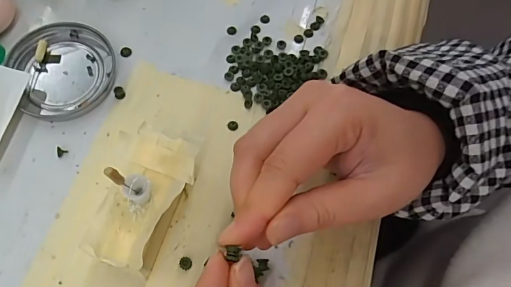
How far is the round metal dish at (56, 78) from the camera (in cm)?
29.2
